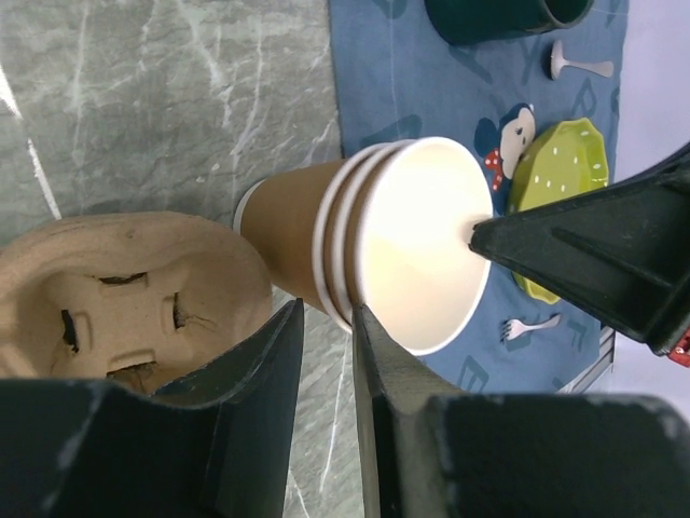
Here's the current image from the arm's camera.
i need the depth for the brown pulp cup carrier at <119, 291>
18.8 cm.
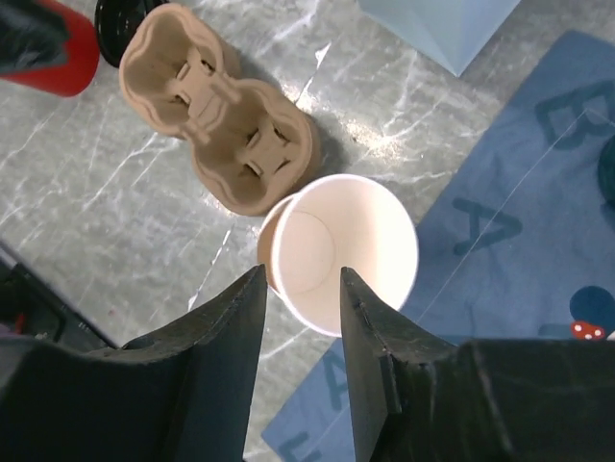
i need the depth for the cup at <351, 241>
26.4 cm.
